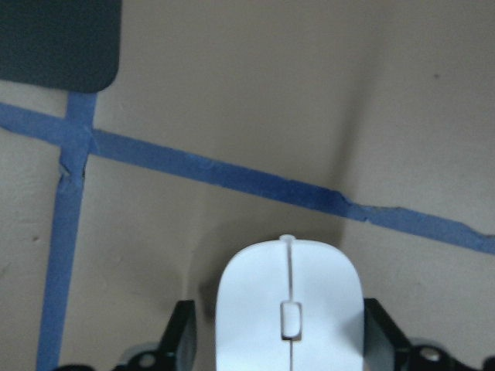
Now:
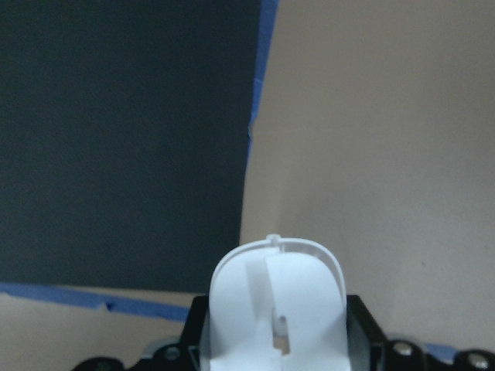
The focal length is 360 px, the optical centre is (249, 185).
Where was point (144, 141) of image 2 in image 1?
out of view
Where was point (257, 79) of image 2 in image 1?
out of view
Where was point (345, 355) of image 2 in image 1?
moved
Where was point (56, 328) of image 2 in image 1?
out of view
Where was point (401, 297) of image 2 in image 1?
[395, 137]
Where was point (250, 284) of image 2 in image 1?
out of view
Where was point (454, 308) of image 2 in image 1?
[480, 164]
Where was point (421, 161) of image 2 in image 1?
out of view
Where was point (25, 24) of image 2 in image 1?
out of view
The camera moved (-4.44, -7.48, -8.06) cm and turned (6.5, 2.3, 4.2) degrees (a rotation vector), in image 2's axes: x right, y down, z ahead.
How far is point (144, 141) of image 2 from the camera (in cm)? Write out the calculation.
Match in image 1: out of view, so can't triangulate
Depth ≈ 18.8 cm
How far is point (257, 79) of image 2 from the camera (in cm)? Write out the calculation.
Match in image 1: out of view, so can't triangulate
Depth ≈ 18.7 cm
